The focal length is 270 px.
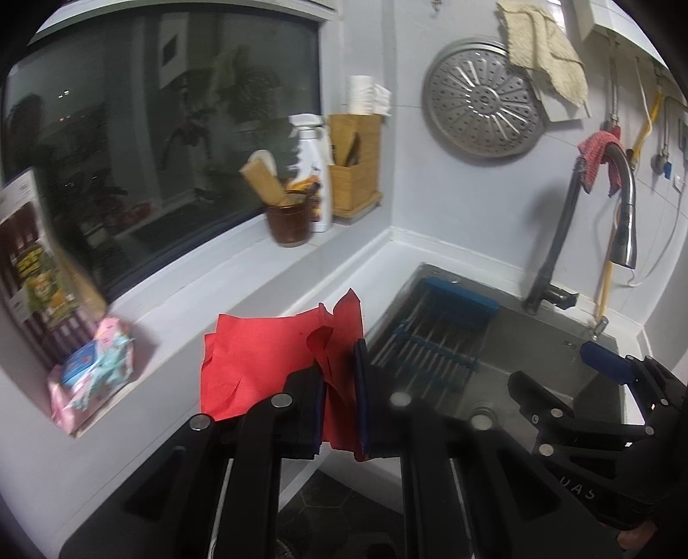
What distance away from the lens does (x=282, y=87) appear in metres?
0.47

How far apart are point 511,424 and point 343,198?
699 mm

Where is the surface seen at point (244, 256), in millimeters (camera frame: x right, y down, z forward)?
(-193, -61, 506)

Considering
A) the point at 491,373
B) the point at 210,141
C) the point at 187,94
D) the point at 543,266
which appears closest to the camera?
the point at 187,94

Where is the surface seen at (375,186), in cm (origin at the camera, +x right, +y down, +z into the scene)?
(9.1, -26.0, 64.5)

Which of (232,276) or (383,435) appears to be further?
(232,276)

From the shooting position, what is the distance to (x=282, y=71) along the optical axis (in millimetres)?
443

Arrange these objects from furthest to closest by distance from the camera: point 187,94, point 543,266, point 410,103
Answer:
point 410,103, point 543,266, point 187,94

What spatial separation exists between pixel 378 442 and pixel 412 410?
1.5 centimetres

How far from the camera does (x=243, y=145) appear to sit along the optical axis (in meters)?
0.47

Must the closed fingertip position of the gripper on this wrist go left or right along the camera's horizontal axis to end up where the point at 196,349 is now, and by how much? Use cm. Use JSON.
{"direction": "left", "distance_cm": 21.5}

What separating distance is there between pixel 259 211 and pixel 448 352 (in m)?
0.54

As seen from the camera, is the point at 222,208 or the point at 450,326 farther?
the point at 450,326

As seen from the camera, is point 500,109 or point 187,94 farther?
point 500,109

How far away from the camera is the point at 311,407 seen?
7.7cm

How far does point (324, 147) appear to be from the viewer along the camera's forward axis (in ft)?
1.64

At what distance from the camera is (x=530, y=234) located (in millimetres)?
551

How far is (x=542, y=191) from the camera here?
18.70 inches

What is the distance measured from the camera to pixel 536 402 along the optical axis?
0.331 ft

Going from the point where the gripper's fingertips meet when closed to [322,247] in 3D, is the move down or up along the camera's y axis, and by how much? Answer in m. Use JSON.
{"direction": "up", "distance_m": 0.116}

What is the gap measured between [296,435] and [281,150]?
0.61 meters

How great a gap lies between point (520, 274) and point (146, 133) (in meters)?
0.91

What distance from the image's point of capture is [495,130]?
1.499 ft

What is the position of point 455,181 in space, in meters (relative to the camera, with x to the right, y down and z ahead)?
(0.303, -0.278, 0.609)

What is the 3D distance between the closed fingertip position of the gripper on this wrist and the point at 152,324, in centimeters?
38.2

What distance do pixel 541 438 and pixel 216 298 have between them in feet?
1.47

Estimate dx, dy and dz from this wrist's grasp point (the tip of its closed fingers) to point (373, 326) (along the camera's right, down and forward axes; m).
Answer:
(0.067, 0.044, 0.392)
